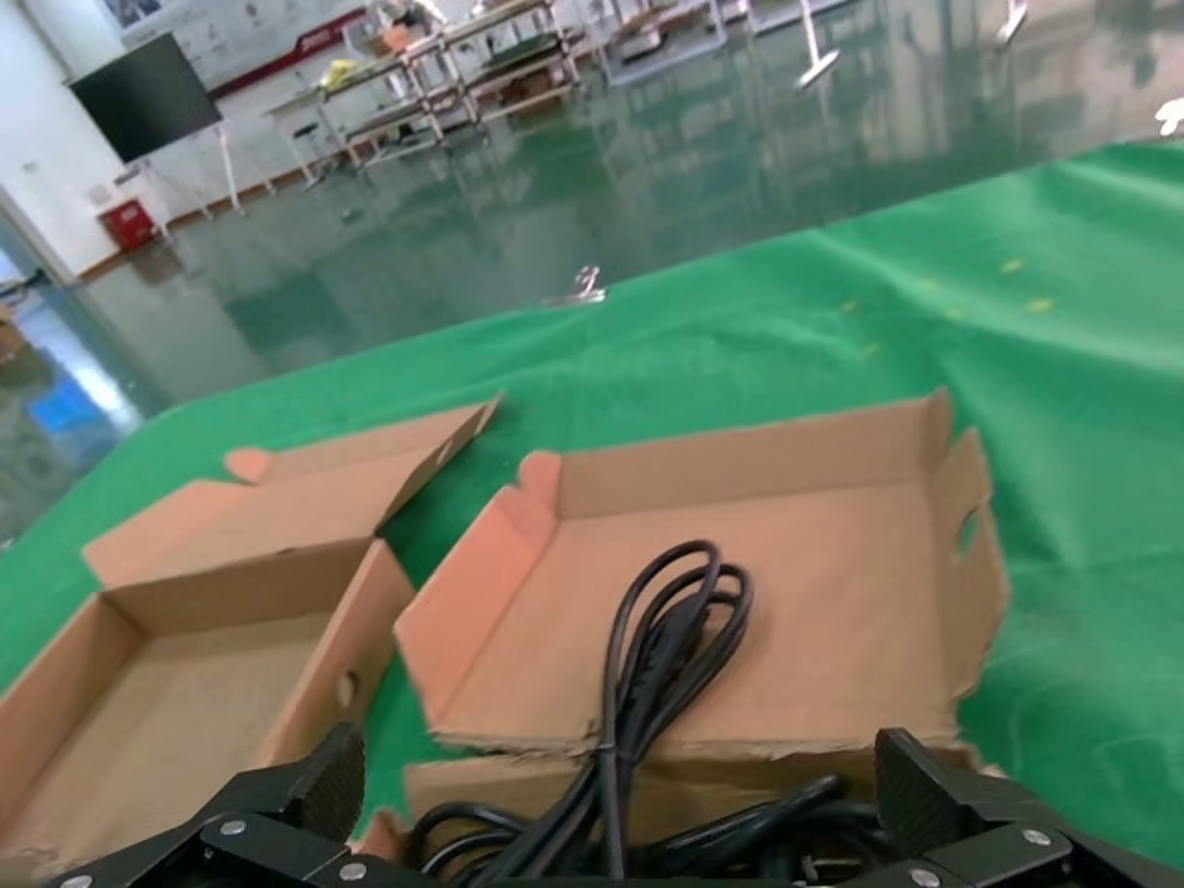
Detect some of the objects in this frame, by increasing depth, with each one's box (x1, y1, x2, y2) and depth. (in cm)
- black coiled cable: [405, 540, 892, 888]; 30.3 cm
- open cardboard box: [396, 392, 1006, 834]; 34.9 cm
- open cardboard box: [0, 401, 496, 879]; 50.1 cm
- black monitor: [70, 35, 222, 163]; 595.2 cm
- red box: [98, 200, 155, 253]; 640.6 cm

